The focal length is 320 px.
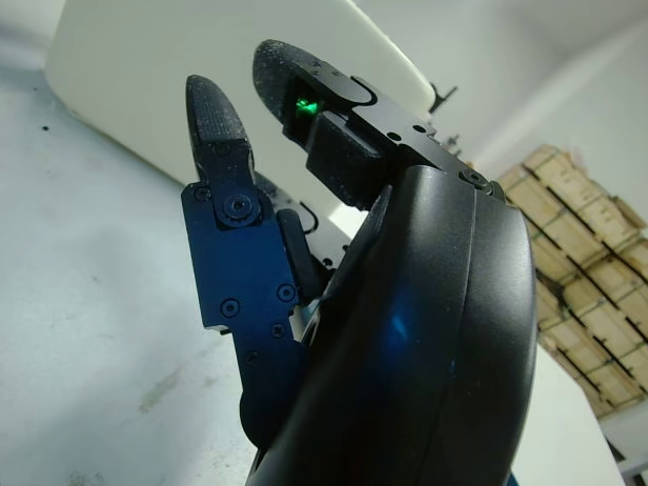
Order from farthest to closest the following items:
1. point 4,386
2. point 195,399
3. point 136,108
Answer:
point 136,108 > point 195,399 > point 4,386

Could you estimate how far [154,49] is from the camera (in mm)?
199

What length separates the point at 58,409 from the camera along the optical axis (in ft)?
0.39

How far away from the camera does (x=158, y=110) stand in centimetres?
22.0

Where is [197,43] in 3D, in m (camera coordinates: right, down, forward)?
(-0.082, -0.129, 0.199)

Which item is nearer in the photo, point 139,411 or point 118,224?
point 139,411

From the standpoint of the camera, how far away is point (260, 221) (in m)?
0.08

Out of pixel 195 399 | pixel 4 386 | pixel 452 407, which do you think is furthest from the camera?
pixel 195 399

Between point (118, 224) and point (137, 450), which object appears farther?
point (118, 224)

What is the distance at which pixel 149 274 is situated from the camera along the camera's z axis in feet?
0.60

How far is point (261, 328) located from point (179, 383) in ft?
0.37

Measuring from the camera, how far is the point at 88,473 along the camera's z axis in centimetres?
11.3

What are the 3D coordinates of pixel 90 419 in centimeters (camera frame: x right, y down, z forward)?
(-9.5, 7.2, 12.3)

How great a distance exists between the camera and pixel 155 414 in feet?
0.46

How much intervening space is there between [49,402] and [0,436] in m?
0.02

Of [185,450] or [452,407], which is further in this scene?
[185,450]

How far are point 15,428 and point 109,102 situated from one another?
0.20 metres

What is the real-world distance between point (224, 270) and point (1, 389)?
0.12 metres

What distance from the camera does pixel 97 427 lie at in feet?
0.40

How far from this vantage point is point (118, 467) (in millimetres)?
119

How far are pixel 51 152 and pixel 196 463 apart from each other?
7.89 inches

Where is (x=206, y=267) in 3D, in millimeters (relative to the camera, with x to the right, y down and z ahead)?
(-27, 6, 73)
